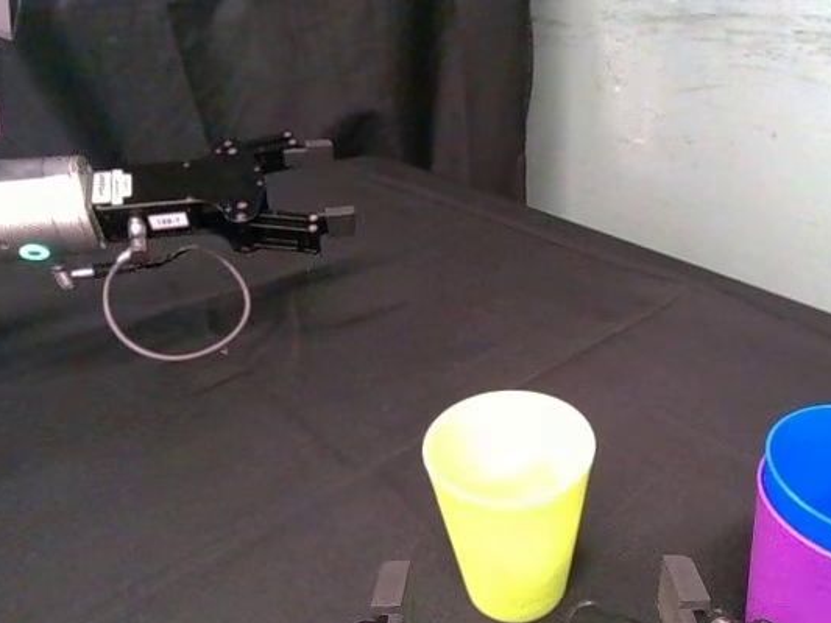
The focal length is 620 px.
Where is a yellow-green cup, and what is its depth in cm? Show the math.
Position in the image: (507, 455)
Opposite edges: (490, 392), (559, 601)
Size in pixels = √((559 − 490)² + (601 − 392)²) = 220 px
True size ≈ 9.3 cm
Depth = focal length × true size ÷ size in pixels = 620 × 9.3 ÷ 220 = 26.2 cm
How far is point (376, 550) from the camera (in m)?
0.293
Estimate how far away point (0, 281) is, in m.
0.579
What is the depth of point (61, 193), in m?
0.343
